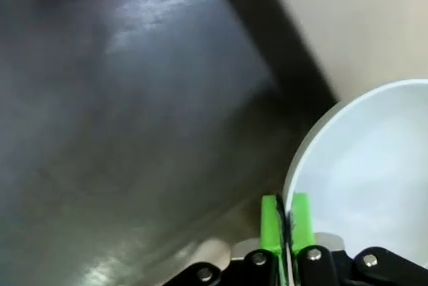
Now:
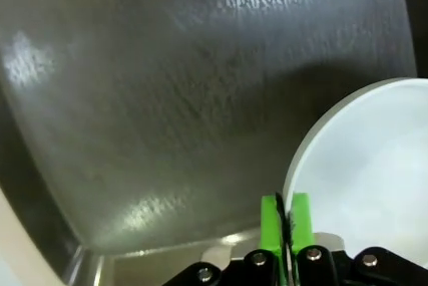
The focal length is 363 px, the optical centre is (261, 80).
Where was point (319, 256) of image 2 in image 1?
on the gripper
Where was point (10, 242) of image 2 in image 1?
out of view
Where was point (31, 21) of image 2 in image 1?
out of view
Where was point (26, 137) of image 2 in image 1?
out of view
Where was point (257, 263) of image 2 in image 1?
on the gripper
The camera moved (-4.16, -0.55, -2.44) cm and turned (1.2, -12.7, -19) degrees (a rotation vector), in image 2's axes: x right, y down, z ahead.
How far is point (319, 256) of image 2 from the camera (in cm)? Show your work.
Match in image 1: it moves with the camera, so can't triangulate
Estimated depth ~ 9.5 cm
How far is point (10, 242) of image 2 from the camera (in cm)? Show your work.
Match in image 1: out of view, so can't triangulate
Estimated depth ~ 19.6 cm
